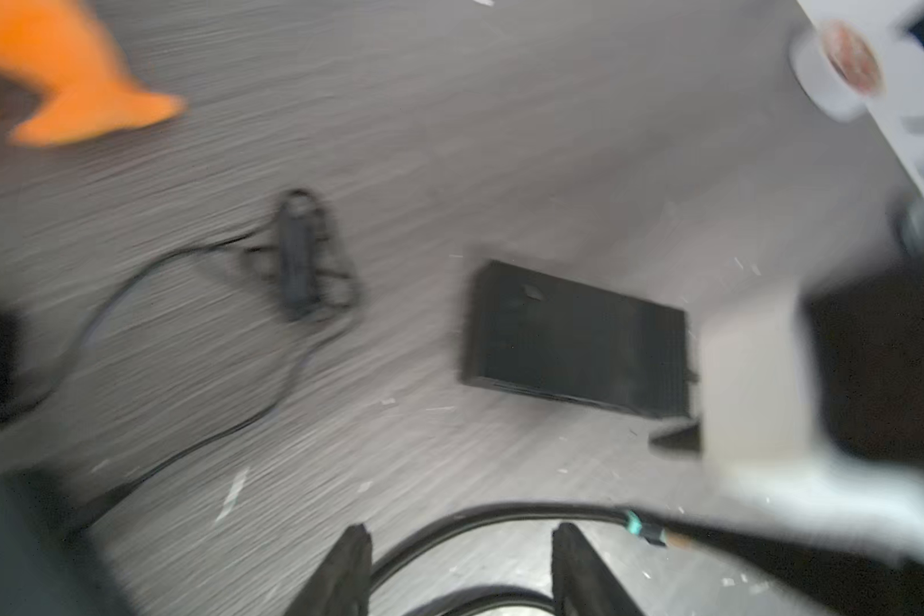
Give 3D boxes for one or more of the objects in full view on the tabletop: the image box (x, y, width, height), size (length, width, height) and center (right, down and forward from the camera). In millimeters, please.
1. black power adapter: [274, 194, 54, 127], [73, 25, 15], [-88, -28, 214] mm

